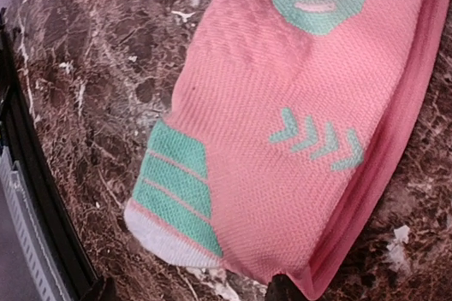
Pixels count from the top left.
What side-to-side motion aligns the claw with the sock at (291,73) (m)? 0.033 m right
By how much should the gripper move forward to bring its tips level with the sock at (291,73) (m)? 0.049 m
